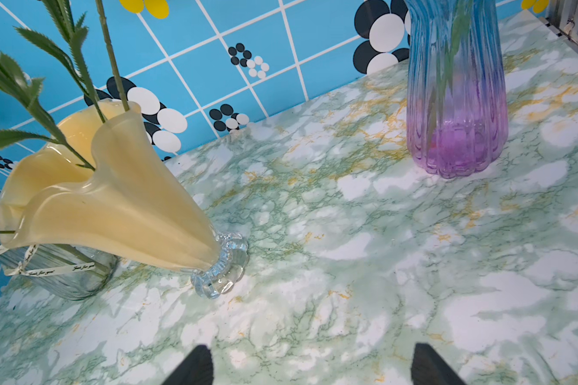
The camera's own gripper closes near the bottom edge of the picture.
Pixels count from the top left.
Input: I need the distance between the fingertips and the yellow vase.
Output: 22 cm
